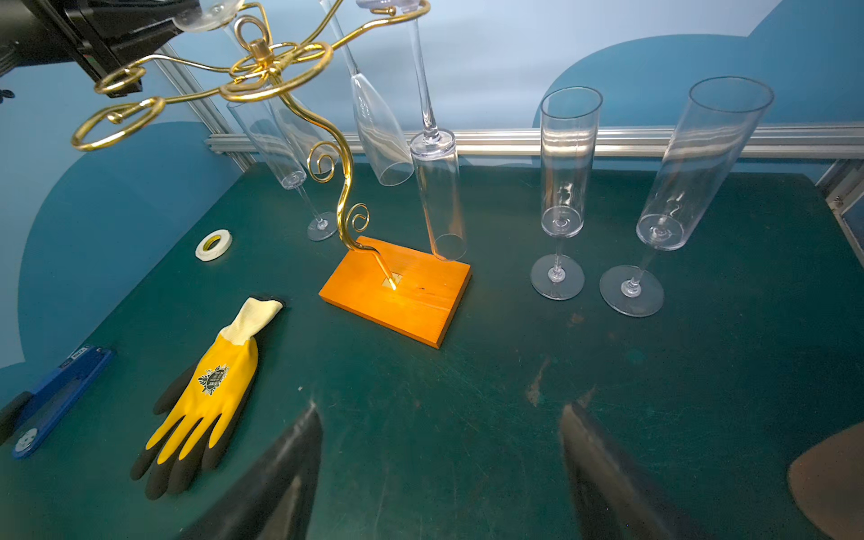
If we only count the gripper's forward direction, how far is the hanging flute at column 437, row 195 from the fingertips, in mm? Return JSON.
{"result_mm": 243}
Compute the lateral displacement of the hanging flute at column 437, row 195 from the center of the fingertips. Give it in mm. Return JSON. Use signs: + is right.
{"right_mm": 2}
